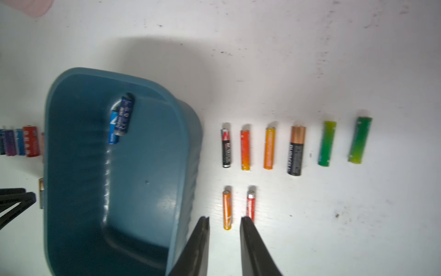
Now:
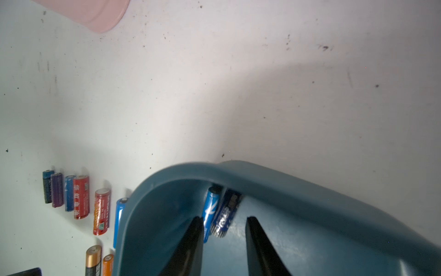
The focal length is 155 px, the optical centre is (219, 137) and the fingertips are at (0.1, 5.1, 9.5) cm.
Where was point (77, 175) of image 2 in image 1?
[26, 127]
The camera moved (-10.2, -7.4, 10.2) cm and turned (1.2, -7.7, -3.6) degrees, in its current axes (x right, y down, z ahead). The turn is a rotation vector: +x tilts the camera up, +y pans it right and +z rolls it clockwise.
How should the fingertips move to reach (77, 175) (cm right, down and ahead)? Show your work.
Match in image 1: (26, 127)
Lens distortion: small
With the camera's turn undone = (26, 127) rotated by (-1.2, 7.7, 3.6) degrees = (73, 122)
Shift in y = 122 - 175 = -53 px
Pixels from centre = 122 - 137 = -15 px
Depth = (focal length * move down - pixels from centre * move ahead) / shift = (155 * (-7.4) - (-15) * 10.2) / (-53) = (-1147 - (-153)) / (-53) = -994 / (-53) = 18.8 cm
Right of the camera ≈ -17.4 cm
Down from the camera ≈ 4.3 cm
From the fingertips = (right, down, depth) - fingertips = (-17.4, 4.3, 18.8) - (0.1, 5.1, 9.5) = (-17.5, -0.8, 9.3) cm
Would the fingertips close on that exact spot? no
